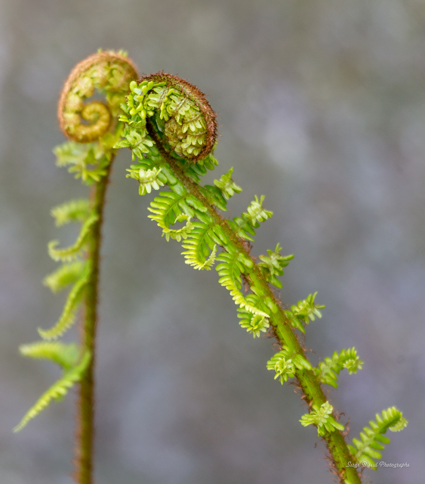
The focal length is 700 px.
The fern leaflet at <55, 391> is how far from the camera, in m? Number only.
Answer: 0.200
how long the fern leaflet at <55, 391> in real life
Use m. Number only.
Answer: 0.031
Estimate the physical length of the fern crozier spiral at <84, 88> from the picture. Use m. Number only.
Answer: 0.029
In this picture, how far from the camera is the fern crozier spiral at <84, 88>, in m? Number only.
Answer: 0.204
